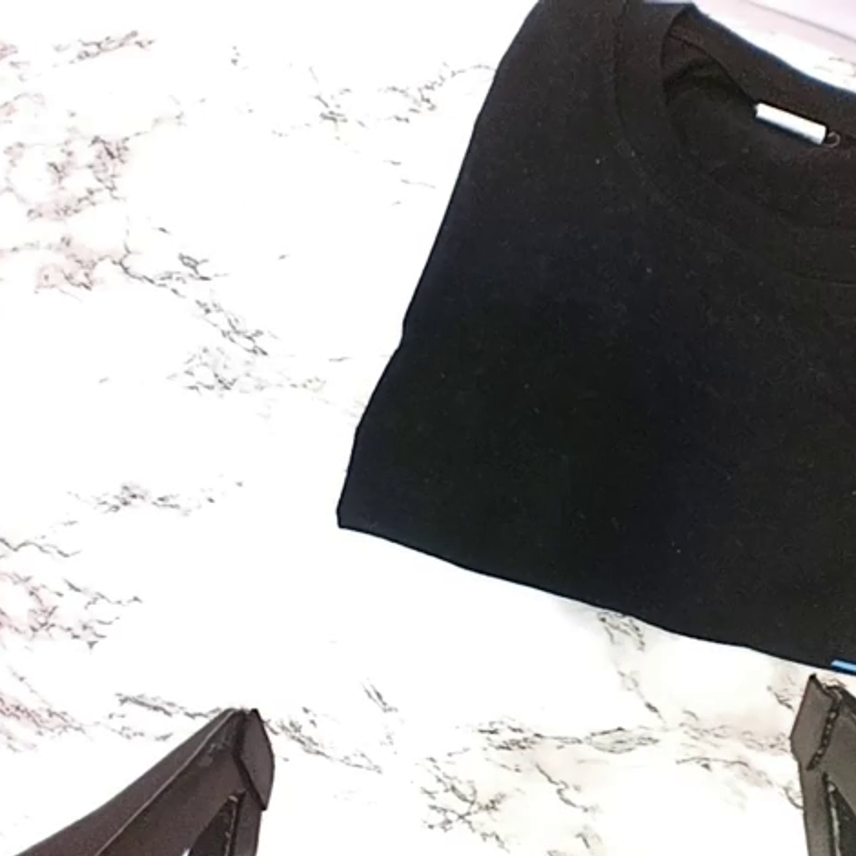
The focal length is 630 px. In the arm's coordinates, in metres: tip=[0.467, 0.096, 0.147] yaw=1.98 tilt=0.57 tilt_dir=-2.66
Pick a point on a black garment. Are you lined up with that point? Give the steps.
Black garment: pixel (731, 381)
Where the gripper would land: (536, 613)
Offset right in the picture ≈ 0.073 m
Offset up in the picture ≈ 0.084 m
Picture right, in the arm's axes = (cos(yaw), sin(yaw)) = (cos(1.98), sin(1.98)) = (-0.398, 0.917)
Picture up, in the arm's axes = (-sin(yaw), cos(yaw)) = (-0.917, -0.398)
Move = offset right * picture right + offset up * picture up = 0.073 * (-0.398, 0.917) + 0.084 * (-0.917, -0.398) = (-0.106, 0.034) m
New position = tip + move = (0.467, 0.096) + (-0.106, 0.034) = (0.361, 0.130) m
Distance to move = sqrt((-0.106)^2 + 0.034^2) = 0.111 m
Lined up (within 0.02 m)? 0.111 >= 0.02, so no
